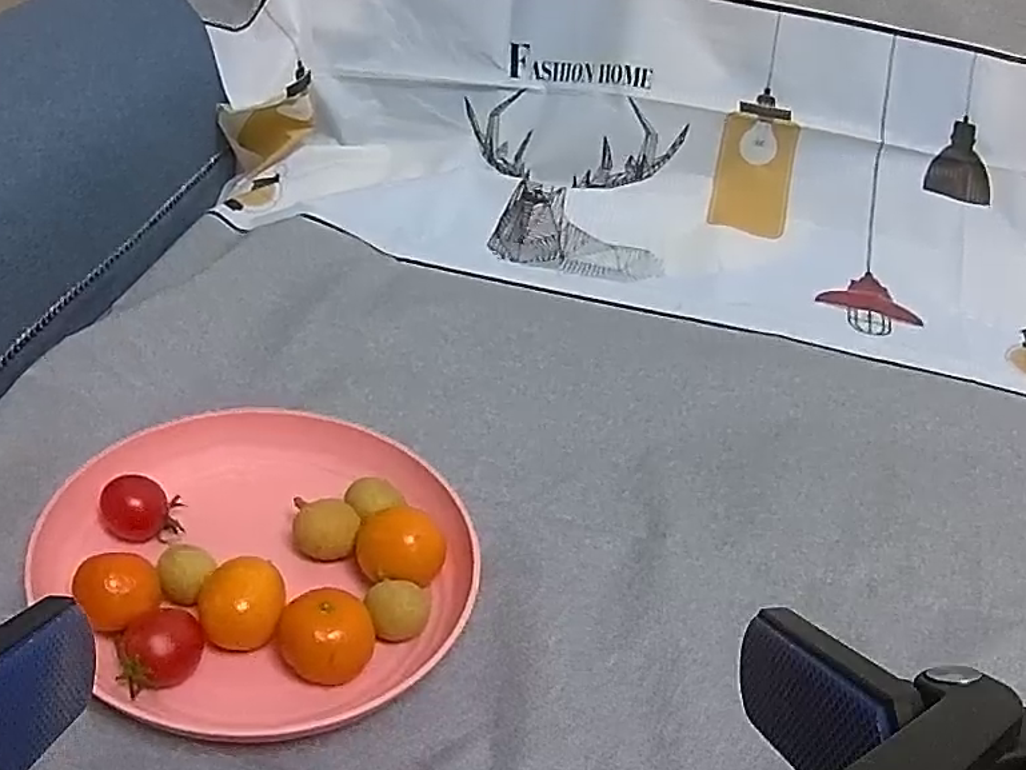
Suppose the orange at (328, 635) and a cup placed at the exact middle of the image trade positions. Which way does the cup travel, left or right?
left
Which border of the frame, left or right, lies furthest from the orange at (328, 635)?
right
